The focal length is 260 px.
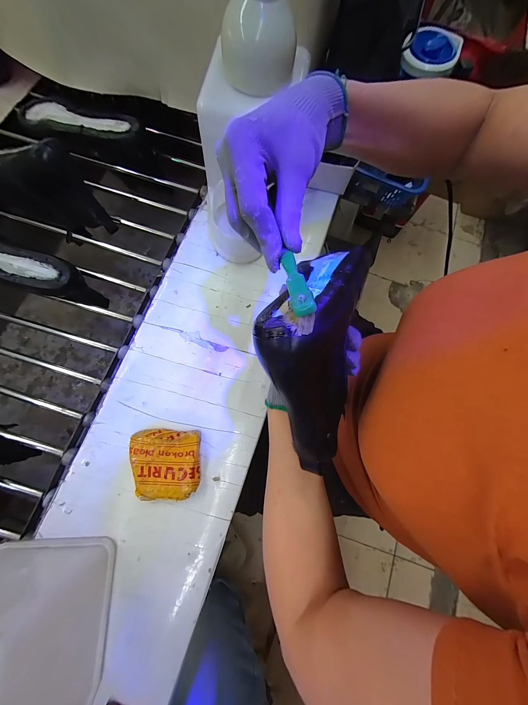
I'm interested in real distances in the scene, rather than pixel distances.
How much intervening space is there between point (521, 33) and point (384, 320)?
135.8 cm

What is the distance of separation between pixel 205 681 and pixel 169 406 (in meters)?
0.466

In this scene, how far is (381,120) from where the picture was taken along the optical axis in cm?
22.5

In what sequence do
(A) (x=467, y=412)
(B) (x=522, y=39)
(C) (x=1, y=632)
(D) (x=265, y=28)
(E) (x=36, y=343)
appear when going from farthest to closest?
(B) (x=522, y=39) > (E) (x=36, y=343) > (D) (x=265, y=28) > (C) (x=1, y=632) > (A) (x=467, y=412)

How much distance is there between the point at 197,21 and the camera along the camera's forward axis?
0.363 metres

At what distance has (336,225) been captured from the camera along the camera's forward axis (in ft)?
4.372

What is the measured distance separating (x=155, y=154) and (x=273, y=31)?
325mm

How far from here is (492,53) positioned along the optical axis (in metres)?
0.764

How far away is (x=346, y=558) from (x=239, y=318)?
111.9 cm

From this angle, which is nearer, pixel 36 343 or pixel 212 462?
pixel 212 462

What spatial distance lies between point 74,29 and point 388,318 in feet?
4.351

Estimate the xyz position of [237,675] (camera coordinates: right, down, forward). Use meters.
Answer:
(-0.045, 0.544, 0.436)

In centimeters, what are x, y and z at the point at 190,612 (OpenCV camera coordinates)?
(-9.2, 32.5, 32.3)

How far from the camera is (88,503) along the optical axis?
34.1 cm

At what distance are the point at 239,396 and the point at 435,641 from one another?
11.83 inches

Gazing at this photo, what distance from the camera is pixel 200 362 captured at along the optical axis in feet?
1.307

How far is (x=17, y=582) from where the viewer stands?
25.5cm

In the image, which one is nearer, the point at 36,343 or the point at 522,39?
the point at 36,343

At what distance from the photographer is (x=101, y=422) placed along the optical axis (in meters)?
0.368

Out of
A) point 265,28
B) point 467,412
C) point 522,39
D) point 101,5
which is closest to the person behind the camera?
point 467,412

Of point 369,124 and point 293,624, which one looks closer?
point 293,624

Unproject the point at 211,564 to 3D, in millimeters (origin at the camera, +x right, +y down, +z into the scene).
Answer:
(-69, 277, 339)

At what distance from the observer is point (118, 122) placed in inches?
18.10
